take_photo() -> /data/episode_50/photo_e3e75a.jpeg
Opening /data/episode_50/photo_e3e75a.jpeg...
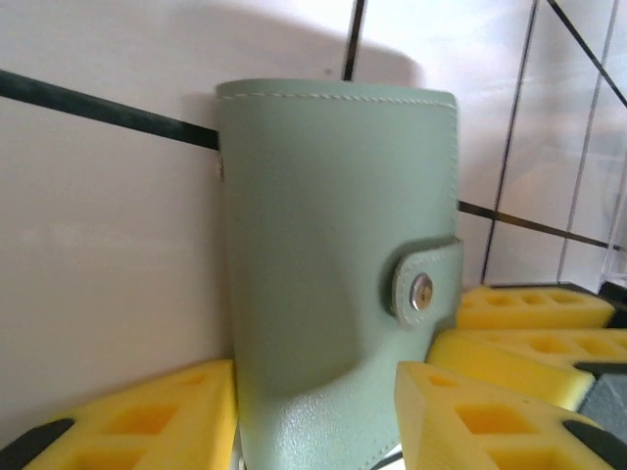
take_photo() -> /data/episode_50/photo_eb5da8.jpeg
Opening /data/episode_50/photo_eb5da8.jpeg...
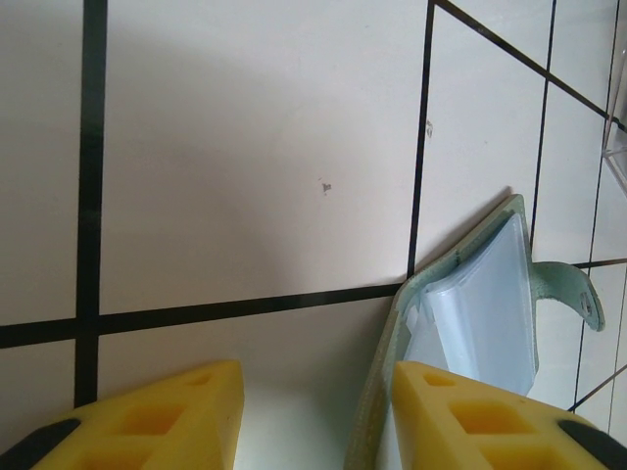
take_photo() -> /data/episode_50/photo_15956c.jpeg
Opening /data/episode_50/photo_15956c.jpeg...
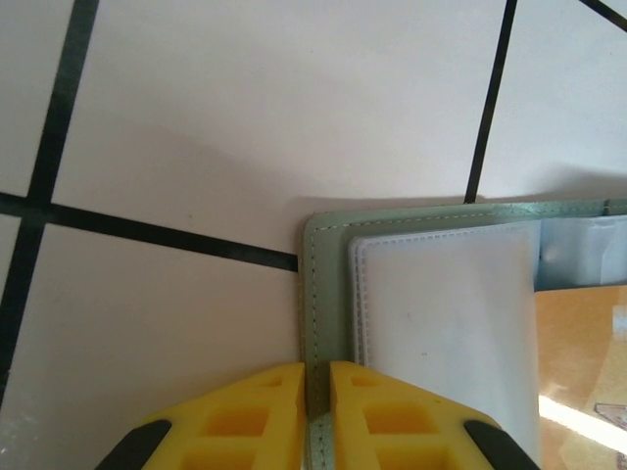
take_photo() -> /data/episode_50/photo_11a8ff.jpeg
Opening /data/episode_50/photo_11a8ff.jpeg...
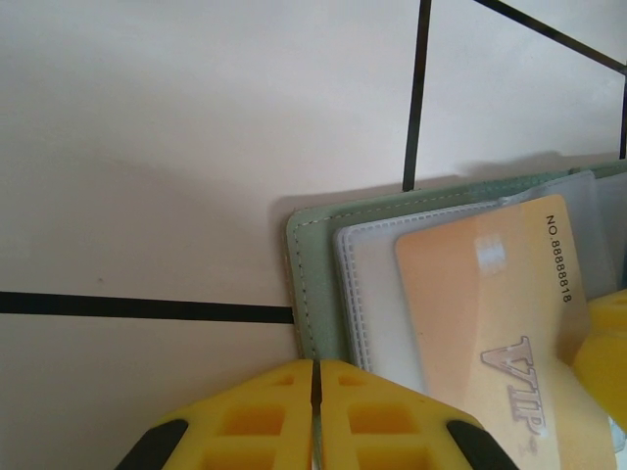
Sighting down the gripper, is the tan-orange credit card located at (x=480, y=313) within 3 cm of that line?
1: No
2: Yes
1
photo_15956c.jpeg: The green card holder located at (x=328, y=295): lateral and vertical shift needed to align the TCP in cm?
0.3 cm to the right and 1.9 cm up.
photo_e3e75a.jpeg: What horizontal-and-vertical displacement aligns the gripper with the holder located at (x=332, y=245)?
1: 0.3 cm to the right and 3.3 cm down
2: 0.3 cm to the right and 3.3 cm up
2
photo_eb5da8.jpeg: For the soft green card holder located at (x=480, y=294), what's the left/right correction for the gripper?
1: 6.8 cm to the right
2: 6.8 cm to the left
1
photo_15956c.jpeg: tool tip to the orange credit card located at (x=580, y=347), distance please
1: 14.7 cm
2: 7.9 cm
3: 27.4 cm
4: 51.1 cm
2
